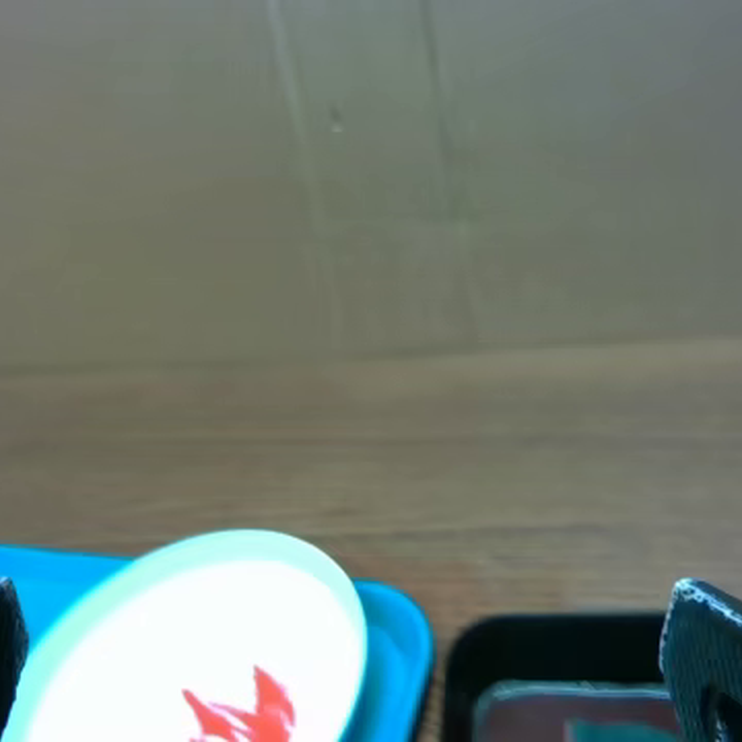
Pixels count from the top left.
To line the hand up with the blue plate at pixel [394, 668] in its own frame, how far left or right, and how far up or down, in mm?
Right: 25 millimetres, then down: 195 millimetres.
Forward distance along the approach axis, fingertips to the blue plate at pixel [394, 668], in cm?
16.2 centimetres.
